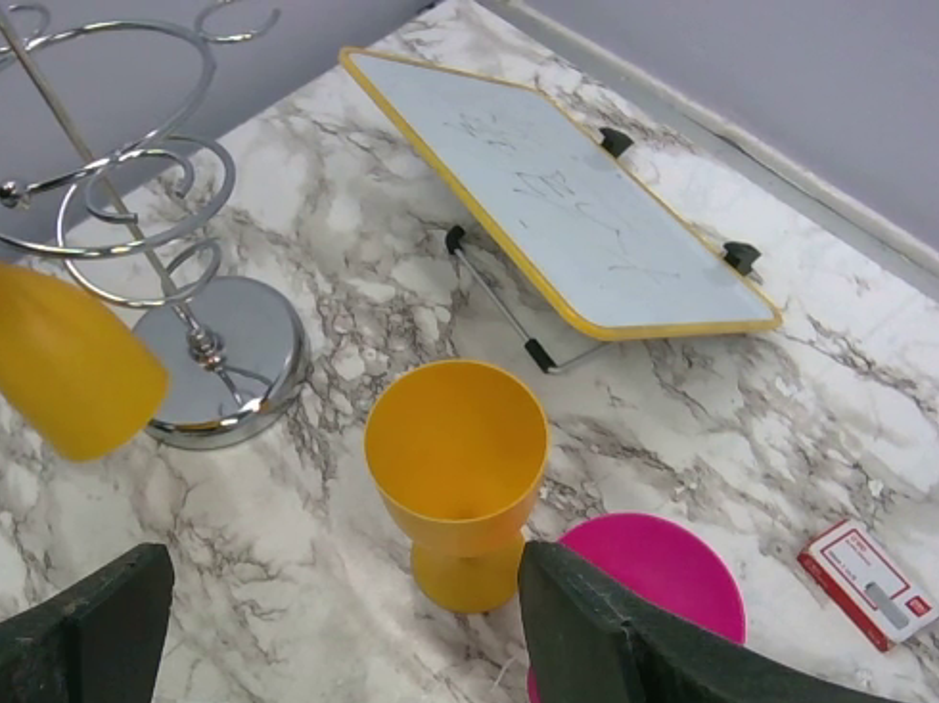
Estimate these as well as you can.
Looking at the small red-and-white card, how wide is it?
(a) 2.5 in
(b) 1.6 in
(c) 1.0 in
b
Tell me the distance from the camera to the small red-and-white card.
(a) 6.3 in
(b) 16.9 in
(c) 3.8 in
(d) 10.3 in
b
